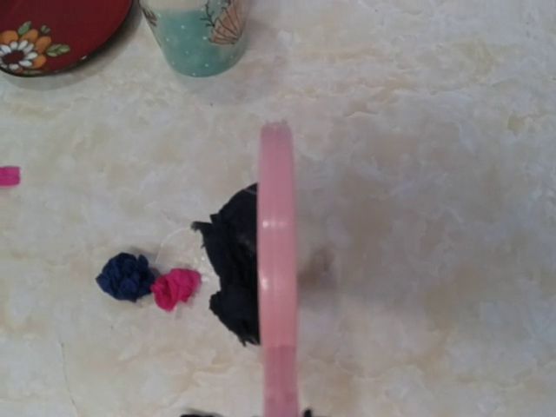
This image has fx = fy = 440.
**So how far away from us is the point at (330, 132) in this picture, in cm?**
35.3 centimeters.

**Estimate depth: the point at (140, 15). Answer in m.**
0.401 meters.

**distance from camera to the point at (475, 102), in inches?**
14.3 inches.

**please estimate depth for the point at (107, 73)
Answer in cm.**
37.9 centimeters.

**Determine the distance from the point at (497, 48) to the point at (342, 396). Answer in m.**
0.341 meters.

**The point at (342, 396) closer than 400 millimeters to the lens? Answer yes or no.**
Yes.

